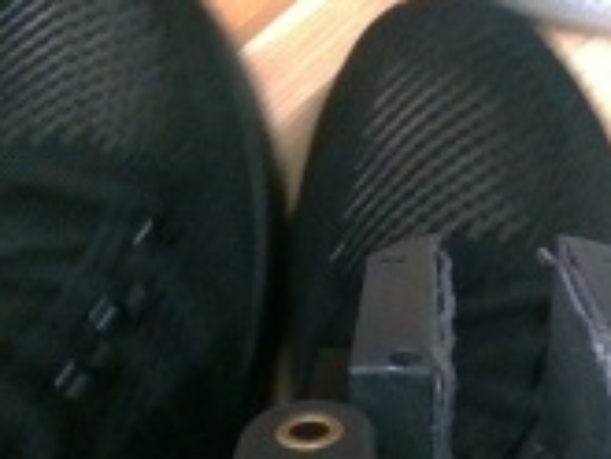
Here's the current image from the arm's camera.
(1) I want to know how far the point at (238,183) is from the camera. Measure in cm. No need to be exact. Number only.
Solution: 20
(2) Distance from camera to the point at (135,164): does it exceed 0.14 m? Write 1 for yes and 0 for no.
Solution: 1
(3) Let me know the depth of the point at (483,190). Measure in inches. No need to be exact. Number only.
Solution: 7
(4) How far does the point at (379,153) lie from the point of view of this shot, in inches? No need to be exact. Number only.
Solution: 7
